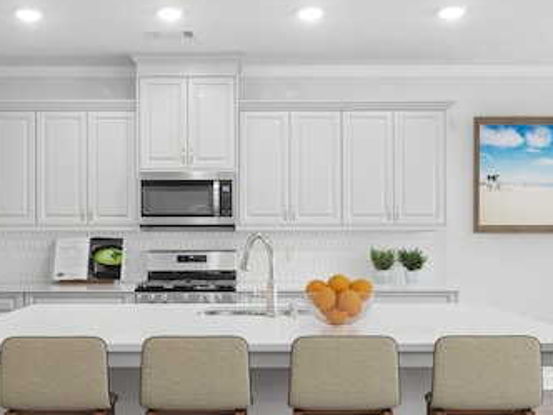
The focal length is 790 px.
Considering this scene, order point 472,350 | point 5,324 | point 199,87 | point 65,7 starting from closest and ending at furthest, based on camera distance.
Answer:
point 472,350 → point 5,324 → point 65,7 → point 199,87

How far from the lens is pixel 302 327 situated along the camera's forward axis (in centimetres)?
318

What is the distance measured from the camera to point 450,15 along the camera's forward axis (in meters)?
4.99

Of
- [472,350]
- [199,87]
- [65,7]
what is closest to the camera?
[472,350]

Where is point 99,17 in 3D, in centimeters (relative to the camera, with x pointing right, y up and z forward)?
(-112, 120, 497)

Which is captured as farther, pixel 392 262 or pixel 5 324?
pixel 392 262

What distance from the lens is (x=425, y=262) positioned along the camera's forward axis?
633 cm

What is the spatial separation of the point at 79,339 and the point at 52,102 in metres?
3.76

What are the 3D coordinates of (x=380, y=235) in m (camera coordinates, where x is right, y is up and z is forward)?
(0.84, -0.23, 6.42)

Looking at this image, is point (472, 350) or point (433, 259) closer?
point (472, 350)

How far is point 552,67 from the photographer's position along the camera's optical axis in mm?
6480

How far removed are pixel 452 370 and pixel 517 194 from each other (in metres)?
4.07

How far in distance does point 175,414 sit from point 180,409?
0.04 meters

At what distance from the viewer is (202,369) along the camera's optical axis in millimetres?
2630

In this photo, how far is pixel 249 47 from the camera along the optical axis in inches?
229

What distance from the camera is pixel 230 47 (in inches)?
227

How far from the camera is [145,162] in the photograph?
234 inches

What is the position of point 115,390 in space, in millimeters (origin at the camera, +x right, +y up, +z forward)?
(-672, -766, 3232)

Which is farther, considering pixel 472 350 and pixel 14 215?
pixel 14 215

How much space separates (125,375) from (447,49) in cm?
378

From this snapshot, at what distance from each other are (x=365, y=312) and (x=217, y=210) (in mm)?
2831

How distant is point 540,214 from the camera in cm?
643

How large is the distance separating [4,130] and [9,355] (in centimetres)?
376
